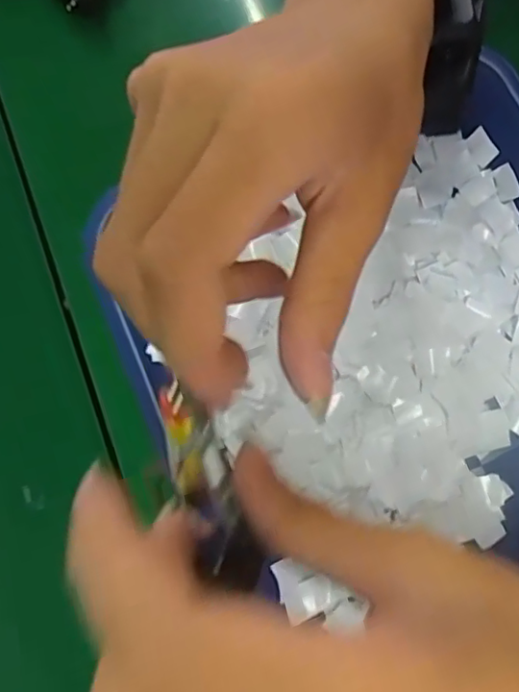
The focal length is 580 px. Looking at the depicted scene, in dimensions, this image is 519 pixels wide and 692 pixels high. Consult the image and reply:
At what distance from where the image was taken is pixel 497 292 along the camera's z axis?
296mm

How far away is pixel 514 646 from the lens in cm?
12.1

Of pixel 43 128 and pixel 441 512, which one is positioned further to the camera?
pixel 43 128

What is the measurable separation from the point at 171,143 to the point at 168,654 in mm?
104

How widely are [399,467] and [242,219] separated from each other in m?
0.199

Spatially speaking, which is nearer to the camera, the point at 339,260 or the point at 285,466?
the point at 339,260

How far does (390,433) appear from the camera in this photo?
11.45 inches

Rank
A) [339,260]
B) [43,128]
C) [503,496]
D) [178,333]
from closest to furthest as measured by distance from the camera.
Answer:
[178,333], [339,260], [503,496], [43,128]

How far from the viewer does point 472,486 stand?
288mm

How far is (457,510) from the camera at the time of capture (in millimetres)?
287

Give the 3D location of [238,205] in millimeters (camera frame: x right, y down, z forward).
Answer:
(-4, -31, 127)

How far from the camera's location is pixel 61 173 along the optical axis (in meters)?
0.439

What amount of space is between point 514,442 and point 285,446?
118 millimetres

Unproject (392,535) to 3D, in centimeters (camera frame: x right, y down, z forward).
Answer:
(3.7, 5.1, 15.6)

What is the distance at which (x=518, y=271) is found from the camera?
11.56 inches

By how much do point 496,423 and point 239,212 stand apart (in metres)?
0.216

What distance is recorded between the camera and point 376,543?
155 millimetres

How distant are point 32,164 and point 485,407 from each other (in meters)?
0.347

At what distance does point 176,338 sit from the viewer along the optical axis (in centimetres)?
13.7

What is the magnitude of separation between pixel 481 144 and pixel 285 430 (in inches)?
7.58

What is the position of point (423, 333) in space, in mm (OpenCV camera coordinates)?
(88, -6, 296)

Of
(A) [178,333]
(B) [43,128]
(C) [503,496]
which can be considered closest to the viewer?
(A) [178,333]

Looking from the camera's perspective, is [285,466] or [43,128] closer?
[285,466]
